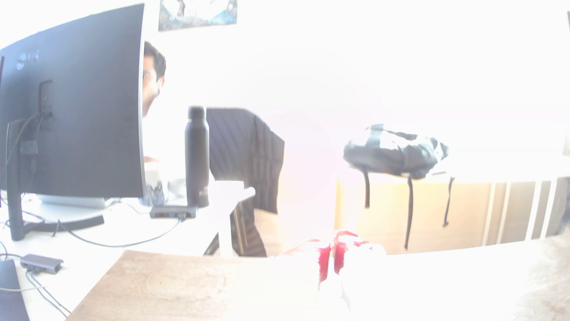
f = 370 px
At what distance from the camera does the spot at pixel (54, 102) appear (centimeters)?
61 cm
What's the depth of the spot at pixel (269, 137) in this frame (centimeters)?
139 cm
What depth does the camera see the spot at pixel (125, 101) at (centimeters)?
63 cm
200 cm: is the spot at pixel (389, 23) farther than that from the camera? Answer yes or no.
no
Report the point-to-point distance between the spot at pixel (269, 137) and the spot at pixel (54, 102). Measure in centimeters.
89 cm
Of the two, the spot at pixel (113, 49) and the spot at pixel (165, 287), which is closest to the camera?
the spot at pixel (165, 287)
